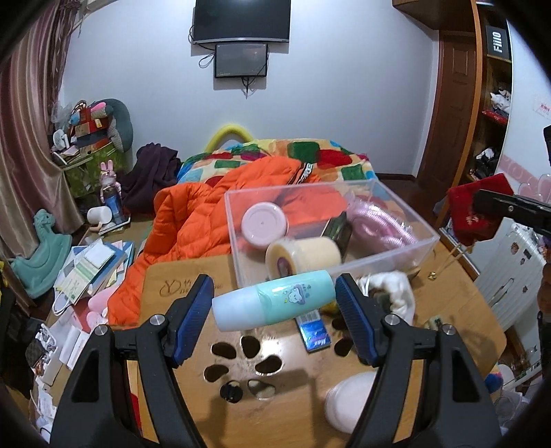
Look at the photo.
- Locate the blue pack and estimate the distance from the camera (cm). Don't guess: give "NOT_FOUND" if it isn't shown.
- (x=315, y=332), 19.7 cm
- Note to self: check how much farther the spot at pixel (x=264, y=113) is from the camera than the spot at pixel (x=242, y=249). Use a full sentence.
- Seen from the camera, the spot at pixel (x=264, y=113) lies further off than the spot at pixel (x=242, y=249) by about 127.5 cm.
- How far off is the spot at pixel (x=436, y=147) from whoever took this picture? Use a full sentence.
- Measured from the camera, the spot at pixel (x=436, y=147) is 173.6 cm away.
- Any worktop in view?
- yes
